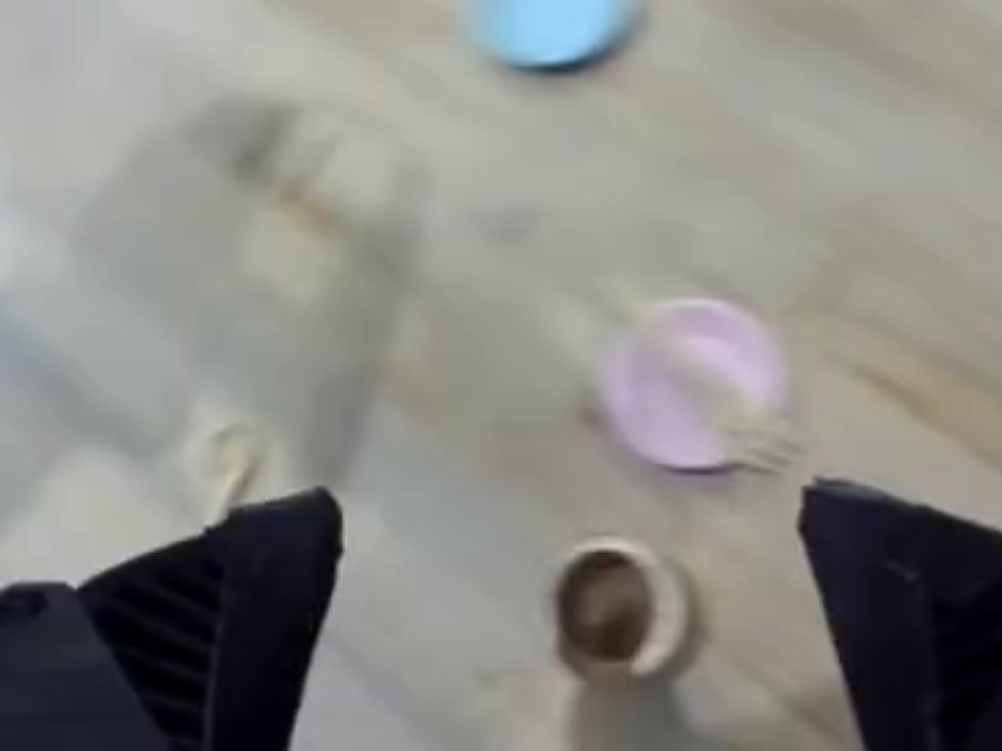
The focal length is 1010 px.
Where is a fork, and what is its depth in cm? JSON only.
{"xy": [741, 432], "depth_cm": 44.4}
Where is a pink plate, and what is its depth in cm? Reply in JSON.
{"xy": [669, 393], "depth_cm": 46.2}
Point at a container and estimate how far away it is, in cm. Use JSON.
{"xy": [616, 611], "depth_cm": 40.3}
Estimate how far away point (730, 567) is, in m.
0.446
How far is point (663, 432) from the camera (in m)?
0.457
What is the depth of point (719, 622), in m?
0.442
